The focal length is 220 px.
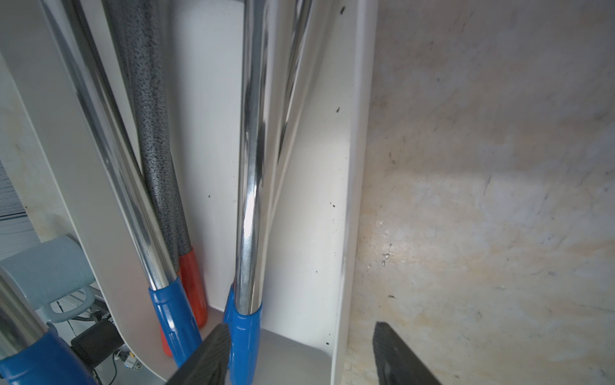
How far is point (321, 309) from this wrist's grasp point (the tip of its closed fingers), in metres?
0.13

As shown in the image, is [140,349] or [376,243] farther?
[140,349]

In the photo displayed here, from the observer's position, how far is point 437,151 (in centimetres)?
13.6

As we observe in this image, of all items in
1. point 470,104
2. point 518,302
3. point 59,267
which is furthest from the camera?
point 59,267

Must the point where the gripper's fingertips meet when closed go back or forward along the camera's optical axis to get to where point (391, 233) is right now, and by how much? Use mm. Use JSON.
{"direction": "forward", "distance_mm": 70}

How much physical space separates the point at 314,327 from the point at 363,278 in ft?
0.28

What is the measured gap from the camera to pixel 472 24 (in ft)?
0.36

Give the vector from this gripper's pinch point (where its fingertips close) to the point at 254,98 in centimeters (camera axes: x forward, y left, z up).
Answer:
(1.0, 2.5, 9.7)

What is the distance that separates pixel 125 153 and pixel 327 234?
0.549ft

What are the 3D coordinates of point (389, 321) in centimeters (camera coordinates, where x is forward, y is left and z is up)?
(19.2, -7.7, -9.9)

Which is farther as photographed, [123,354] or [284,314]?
[123,354]

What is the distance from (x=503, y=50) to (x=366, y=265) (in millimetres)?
151

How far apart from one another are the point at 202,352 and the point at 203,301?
226 millimetres

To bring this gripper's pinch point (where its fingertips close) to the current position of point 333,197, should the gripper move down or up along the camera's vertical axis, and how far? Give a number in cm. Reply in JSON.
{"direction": "up", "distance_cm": 5.3}

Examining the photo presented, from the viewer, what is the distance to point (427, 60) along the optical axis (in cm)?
12.3

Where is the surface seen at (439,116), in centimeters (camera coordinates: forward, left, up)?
(13.0, -8.2, 4.7)

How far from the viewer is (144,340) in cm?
24.8

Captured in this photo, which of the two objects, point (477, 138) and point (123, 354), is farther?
point (123, 354)

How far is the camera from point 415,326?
0.601 ft

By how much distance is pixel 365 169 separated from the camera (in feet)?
0.52

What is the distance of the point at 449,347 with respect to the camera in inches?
6.94

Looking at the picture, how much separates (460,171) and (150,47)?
0.727 feet

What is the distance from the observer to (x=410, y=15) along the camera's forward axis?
4.71 inches

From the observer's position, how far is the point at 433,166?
0.458 feet

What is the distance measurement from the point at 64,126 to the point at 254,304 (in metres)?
0.21

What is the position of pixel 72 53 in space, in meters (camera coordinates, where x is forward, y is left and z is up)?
(0.141, 0.150, 0.090)

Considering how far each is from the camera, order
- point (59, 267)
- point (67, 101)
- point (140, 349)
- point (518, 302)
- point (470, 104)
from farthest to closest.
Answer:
point (59, 267) > point (140, 349) > point (67, 101) > point (518, 302) > point (470, 104)
